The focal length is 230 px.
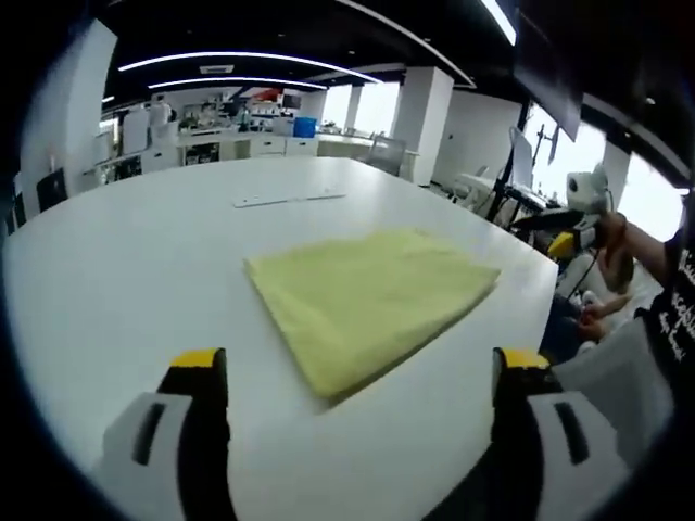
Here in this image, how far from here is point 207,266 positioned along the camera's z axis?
0.903 feet

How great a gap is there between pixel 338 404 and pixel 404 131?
16.152ft

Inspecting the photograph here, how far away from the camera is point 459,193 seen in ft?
9.76

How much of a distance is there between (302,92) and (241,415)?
8453 millimetres

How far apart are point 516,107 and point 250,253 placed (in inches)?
221.37

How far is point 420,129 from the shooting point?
3.89 meters

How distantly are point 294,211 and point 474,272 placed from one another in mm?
388

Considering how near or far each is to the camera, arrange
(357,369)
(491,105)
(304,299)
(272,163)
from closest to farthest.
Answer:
(357,369) < (304,299) < (272,163) < (491,105)

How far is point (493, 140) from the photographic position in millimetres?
3909

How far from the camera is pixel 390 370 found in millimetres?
201

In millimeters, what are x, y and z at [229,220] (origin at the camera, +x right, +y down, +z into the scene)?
(-251, -67, 396)

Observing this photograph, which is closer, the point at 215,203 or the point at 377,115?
the point at 215,203

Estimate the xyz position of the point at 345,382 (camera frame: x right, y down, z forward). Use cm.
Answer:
(-1.1, 11.4, 18.2)

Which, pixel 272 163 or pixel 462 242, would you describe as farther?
pixel 272 163

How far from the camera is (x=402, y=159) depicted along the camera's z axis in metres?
2.74

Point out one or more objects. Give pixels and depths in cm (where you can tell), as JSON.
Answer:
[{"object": "grey mesh chair", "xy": [609, 380]}, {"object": "thin pale strip", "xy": [288, 198], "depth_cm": 53.9}, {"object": "round white table", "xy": [110, 271]}, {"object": "yellow garment", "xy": [369, 305], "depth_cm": 27.5}]

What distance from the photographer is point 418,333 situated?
0.811 feet

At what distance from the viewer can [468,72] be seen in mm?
3121
